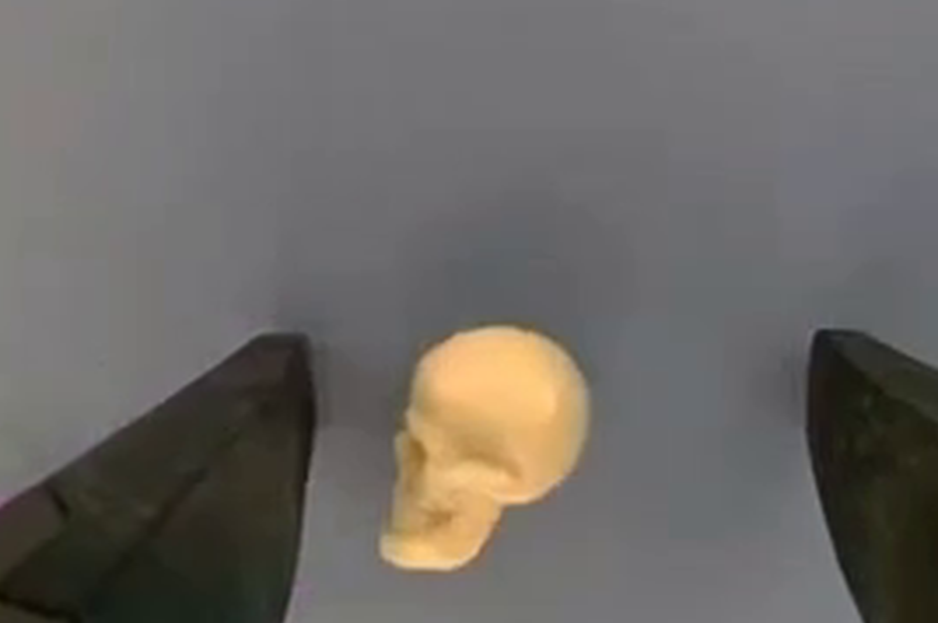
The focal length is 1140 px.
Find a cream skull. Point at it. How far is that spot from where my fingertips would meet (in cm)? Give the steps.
Where the fingertips would meet: pixel (551, 407), depth ≈ 10.9 cm
Cream skull: pixel (502, 404), depth ≈ 9.6 cm
Forward = object depth - fingertip depth = 9.6 - 10.9 = -1.3 cm
Right of the fingertips ≈ -0.5 cm
Down from the fingertips ≈ -0.2 cm
Straight-line distance = √(forward² + right² + down²) = √((-1.3)² + (-0.5)² + (-0.2)²) = 1.4 cm
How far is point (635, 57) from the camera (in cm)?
10.1
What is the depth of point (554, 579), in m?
0.114
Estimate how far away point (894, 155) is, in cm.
10.4
